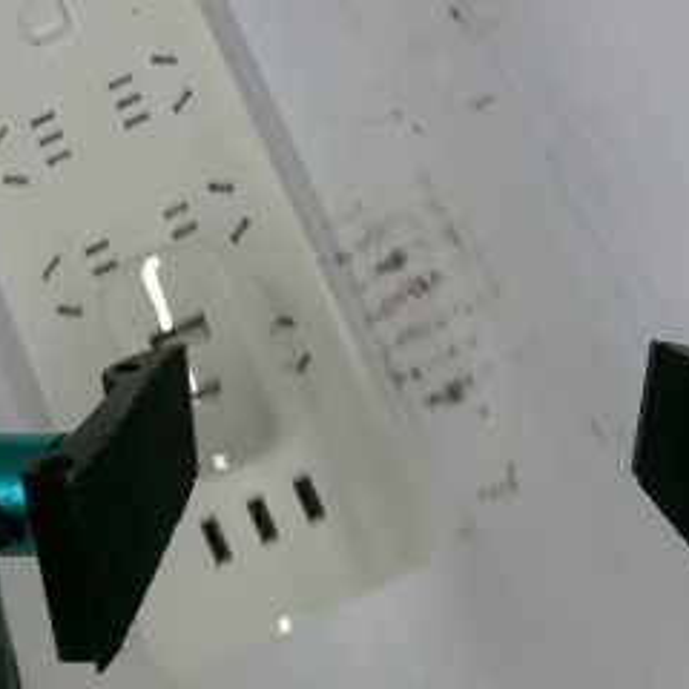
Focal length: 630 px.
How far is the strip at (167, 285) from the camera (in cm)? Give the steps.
True span ~ 8.5 cm
Opposite edges: (24, 342), (302, 233)
Span in the image = sqrt((302 - 24)**2 + (342 - 233)**2) = 299 px
Distance = focal length * true span / span in the image = 630 * 8.5 / 299 = 17.9 cm
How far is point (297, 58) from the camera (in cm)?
20.8
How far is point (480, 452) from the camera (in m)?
0.196
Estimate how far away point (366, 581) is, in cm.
16.7
